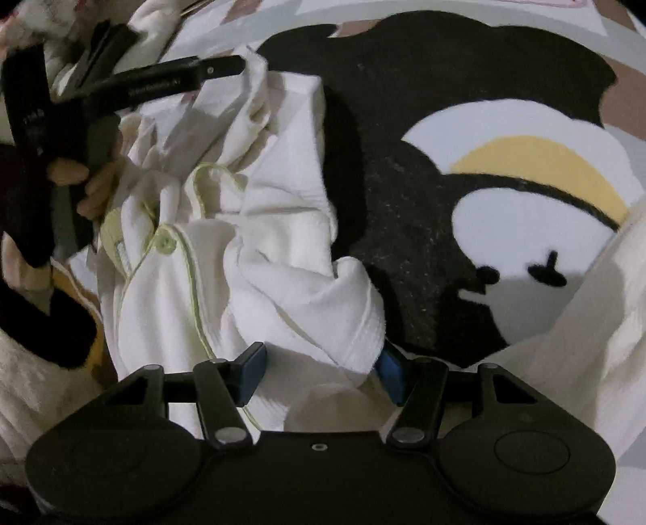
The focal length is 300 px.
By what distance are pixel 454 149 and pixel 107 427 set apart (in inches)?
6.88

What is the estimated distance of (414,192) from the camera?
0.14m

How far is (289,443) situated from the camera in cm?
5.4

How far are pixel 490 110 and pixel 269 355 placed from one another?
16.6 centimetres

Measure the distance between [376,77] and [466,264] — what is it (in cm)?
12.6

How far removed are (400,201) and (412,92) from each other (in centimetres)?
6.9

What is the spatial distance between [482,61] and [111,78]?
0.25m

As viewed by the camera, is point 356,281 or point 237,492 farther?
point 356,281

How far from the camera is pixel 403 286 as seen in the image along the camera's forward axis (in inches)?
5.69

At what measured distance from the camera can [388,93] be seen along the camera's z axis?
151 millimetres

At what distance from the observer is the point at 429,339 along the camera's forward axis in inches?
5.38

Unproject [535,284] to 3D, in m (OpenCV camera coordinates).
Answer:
(0.098, 0.003, 0.111)

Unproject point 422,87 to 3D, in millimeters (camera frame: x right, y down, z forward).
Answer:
(59, -110, 140)

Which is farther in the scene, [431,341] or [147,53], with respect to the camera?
[147,53]

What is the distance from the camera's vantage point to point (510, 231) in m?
0.12

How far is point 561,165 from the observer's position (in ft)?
0.34

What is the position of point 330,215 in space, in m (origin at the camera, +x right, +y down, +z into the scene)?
(0.004, -0.028, 0.133)

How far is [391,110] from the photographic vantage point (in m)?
0.15

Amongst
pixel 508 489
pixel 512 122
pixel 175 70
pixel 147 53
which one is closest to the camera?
pixel 508 489

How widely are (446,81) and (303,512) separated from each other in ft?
0.63

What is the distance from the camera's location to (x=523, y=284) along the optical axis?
0.375 feet

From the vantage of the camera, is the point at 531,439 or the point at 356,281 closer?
the point at 531,439

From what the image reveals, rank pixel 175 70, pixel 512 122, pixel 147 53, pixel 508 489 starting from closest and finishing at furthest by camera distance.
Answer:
pixel 508 489 → pixel 512 122 → pixel 175 70 → pixel 147 53
